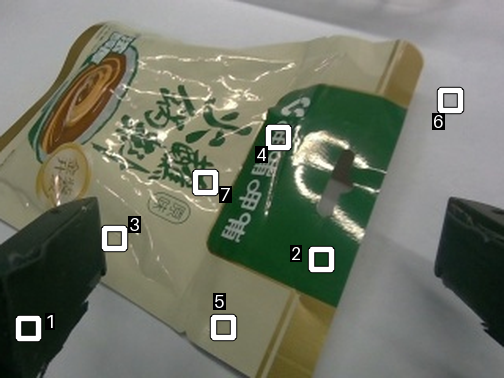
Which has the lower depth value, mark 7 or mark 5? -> Of the two, mark 7 and mark 5, the one nearest the camera is mark 5.
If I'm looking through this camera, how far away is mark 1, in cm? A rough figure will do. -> The distance from the camera to mark 1 is 6 cm.
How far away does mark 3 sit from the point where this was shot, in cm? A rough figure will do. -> Looking through the camera, mark 3 is about 13 cm away.
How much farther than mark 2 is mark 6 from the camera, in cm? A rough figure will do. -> Measured from the camera, mark 6 sits behind mark 2 by 4 cm.
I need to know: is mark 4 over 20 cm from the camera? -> no
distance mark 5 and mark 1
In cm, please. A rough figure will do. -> Measured point to point, mark 5 and mark 1 are 6 cm apart.
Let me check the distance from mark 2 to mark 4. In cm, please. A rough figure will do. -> Mark 2 and mark 4 sit about 5 cm from each other.
